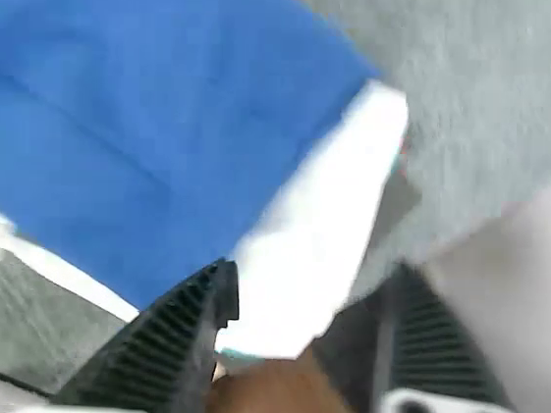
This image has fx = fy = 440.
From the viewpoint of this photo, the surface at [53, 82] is 24.5 cm away.
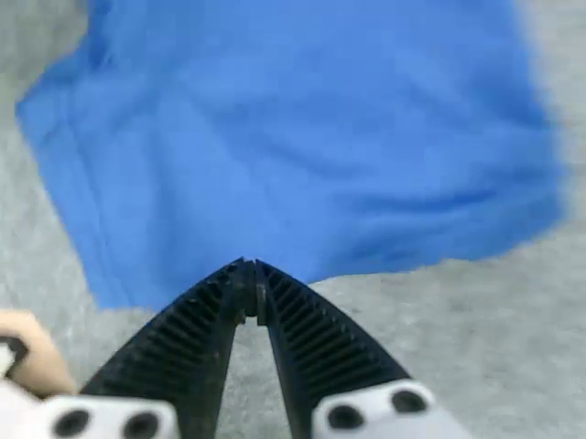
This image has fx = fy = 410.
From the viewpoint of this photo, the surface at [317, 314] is 10.5 cm away.
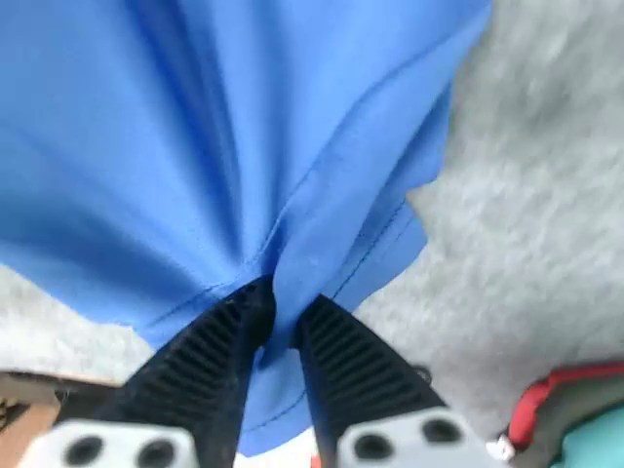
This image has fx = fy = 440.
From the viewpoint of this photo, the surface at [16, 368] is 27.8 cm away.
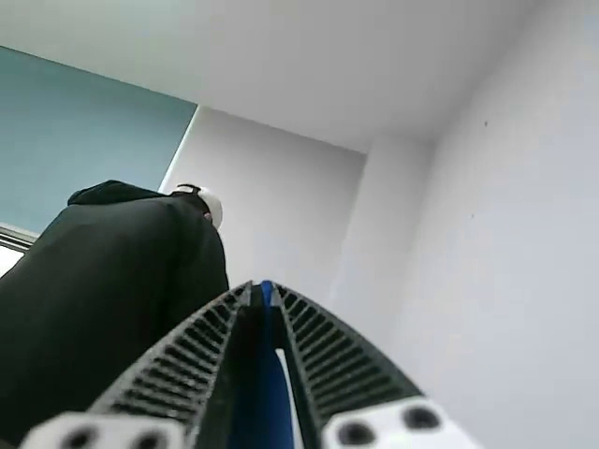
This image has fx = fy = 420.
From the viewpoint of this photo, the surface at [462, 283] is 86.0 cm away.
